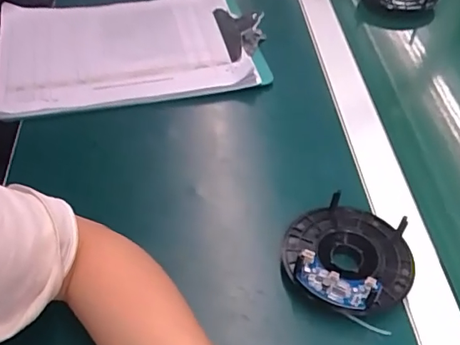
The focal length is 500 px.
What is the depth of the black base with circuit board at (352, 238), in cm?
39.8
